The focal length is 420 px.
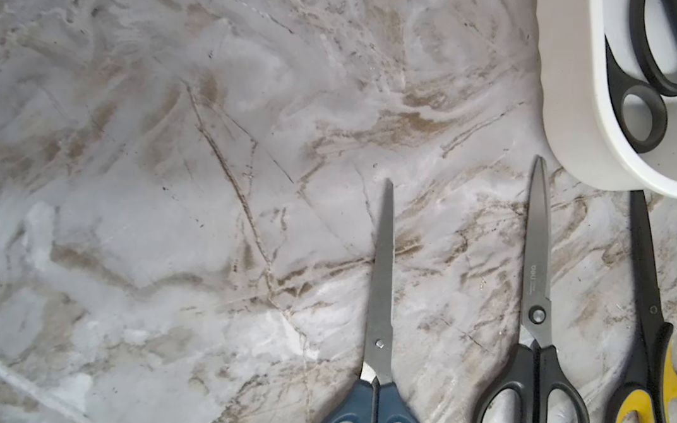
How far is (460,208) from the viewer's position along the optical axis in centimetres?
22.5

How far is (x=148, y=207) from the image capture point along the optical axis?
0.219 m

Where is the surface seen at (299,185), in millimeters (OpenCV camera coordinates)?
(-19, -11, 222)

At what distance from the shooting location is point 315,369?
217 millimetres

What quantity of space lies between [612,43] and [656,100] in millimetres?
37

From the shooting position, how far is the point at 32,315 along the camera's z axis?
0.214 metres

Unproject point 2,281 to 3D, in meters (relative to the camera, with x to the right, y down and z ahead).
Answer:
(-0.155, 0.032, 0.215)

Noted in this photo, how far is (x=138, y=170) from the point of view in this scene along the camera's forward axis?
220mm

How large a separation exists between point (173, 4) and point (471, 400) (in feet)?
0.788

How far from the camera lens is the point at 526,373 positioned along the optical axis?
0.213 metres

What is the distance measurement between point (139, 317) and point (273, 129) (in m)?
0.109

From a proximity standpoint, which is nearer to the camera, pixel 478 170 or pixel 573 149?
pixel 573 149

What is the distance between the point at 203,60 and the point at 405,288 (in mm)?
145

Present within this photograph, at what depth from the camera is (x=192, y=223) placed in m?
0.219

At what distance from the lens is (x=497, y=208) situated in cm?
22.5

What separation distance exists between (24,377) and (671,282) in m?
0.346

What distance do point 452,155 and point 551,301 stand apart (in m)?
0.092

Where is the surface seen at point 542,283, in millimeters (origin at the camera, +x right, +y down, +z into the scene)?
(111, 37, 219)

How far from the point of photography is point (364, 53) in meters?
0.227
